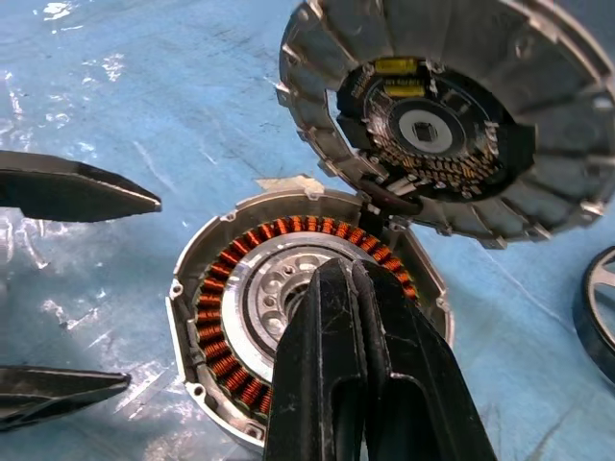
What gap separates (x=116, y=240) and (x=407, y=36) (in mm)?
150

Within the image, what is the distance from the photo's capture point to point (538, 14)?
0.216 feet

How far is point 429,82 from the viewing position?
3.63 inches

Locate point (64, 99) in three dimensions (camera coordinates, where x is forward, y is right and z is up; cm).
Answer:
(23.7, -15.1, 8.5)

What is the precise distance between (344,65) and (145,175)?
0.456 ft

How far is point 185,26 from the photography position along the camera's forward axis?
0.999 feet

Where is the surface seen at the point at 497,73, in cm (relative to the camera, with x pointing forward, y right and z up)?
(7.7, 4.0, 3.3)

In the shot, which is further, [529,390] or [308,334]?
[529,390]

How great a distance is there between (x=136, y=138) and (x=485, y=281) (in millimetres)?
201

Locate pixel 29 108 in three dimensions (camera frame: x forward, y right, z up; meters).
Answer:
(0.231, -0.169, 0.077)

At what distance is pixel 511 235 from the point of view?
0.112 meters

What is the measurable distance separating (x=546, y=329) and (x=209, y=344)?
0.142m

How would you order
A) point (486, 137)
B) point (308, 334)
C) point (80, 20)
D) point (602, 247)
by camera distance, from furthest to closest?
1. point (80, 20)
2. point (602, 247)
3. point (486, 137)
4. point (308, 334)

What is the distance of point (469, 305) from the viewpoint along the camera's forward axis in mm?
167

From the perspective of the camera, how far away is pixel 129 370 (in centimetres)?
14.1

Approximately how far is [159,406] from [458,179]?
128 mm

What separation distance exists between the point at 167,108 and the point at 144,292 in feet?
0.425

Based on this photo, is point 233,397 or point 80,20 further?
point 80,20

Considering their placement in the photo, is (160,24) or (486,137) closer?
(486,137)

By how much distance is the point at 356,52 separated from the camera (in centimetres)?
9.5

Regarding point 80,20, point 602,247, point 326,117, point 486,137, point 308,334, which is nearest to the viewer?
point 308,334

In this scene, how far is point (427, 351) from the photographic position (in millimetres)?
64

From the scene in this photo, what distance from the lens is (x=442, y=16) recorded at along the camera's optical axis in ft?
0.245
